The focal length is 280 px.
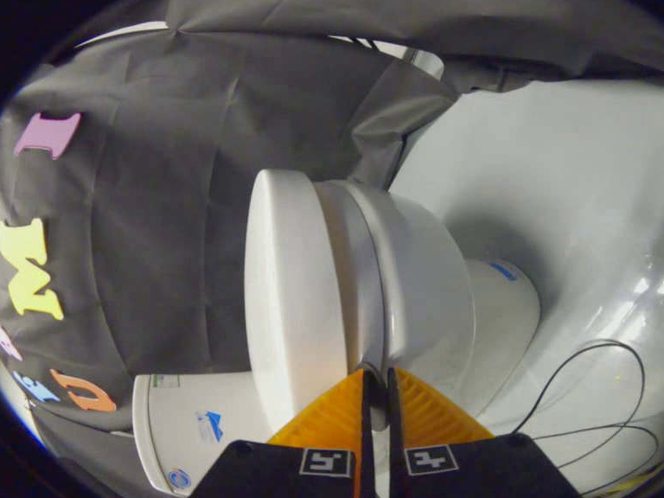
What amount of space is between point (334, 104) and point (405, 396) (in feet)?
2.81

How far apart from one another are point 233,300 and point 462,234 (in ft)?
2.63

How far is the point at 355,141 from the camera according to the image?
87.1 cm

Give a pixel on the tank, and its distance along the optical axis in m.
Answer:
(188, 430), 0.346 m

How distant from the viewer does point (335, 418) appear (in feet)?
0.29

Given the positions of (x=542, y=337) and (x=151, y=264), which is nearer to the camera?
(x=542, y=337)

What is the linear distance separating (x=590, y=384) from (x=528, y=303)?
7.92 inches

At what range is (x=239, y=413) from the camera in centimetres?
42.2

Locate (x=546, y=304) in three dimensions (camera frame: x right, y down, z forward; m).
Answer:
(0.357, 0.106, 0.357)

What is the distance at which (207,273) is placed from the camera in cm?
89.5

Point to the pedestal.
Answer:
[506,309]

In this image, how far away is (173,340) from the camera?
873 mm

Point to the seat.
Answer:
[347,279]

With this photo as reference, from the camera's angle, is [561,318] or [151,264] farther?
[151,264]

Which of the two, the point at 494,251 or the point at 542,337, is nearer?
the point at 542,337

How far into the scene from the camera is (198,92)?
62.6 cm

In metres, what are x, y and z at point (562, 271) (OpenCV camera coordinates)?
(0.377, 0.038, 0.343)

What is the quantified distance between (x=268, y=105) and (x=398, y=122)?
40.2 cm

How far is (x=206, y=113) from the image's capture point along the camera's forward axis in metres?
0.69

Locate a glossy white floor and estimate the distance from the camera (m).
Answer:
(596, 205), 0.294 m

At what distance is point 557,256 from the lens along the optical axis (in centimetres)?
35.7
